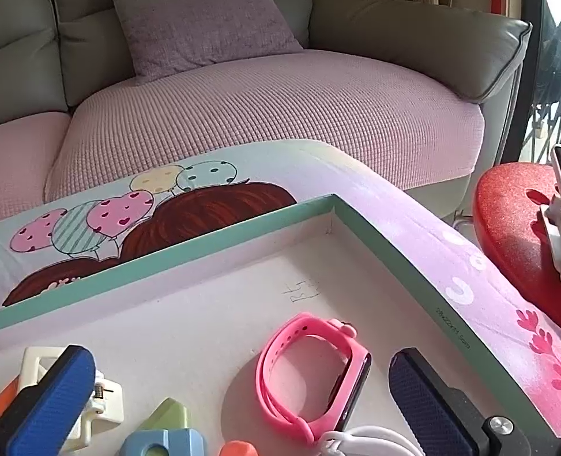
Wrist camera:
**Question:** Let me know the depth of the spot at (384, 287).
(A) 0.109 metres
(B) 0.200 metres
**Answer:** B

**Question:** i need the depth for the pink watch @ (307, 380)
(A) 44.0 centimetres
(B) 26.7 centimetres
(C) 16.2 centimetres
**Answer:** C

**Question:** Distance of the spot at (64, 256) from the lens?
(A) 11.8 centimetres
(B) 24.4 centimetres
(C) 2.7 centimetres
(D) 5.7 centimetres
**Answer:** B

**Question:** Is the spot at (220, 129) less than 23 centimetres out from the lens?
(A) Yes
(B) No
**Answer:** B

